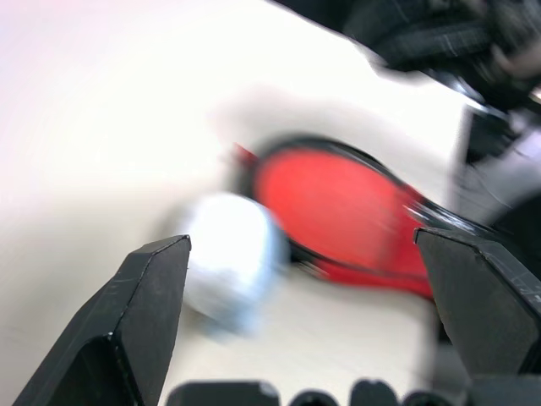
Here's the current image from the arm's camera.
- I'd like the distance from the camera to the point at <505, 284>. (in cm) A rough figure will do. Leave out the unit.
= 7
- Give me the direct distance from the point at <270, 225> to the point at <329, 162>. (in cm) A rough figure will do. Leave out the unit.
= 15
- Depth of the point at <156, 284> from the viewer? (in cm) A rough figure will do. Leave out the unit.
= 8
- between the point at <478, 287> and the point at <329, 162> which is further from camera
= point at <329, 162>
